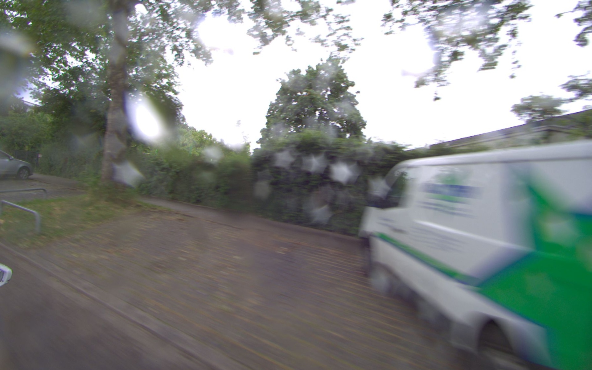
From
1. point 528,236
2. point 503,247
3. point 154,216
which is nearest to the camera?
point 528,236

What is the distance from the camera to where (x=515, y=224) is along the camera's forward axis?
2130 mm

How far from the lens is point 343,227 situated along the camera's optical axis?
8.98 meters

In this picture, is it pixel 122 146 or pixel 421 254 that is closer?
pixel 421 254

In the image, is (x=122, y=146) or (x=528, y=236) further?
(x=122, y=146)

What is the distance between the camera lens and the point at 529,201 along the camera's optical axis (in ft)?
6.67

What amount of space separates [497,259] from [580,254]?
583 millimetres

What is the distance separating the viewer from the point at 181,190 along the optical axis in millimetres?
12883

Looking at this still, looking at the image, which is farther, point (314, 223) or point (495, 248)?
point (314, 223)

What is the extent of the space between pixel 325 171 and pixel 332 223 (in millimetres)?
1574

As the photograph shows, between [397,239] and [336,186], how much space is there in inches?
206

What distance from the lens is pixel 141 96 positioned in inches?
687

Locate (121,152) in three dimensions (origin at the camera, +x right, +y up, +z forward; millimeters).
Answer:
(-5163, 1159, 8948)

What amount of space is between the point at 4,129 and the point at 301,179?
88.4ft

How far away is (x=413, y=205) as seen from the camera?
3669mm

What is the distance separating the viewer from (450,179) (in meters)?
2.97

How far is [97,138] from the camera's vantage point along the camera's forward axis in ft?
55.5

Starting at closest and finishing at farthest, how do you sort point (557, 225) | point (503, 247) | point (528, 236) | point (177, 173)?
point (557, 225) → point (528, 236) → point (503, 247) → point (177, 173)

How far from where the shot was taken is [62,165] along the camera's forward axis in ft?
62.6

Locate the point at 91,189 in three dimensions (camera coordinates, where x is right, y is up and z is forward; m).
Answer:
(-5.89, 0.12, 8.70)

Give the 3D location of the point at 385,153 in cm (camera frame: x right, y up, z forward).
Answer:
(252, 108, 865)

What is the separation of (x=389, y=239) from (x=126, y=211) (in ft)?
24.4

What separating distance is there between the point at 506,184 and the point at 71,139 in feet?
71.5
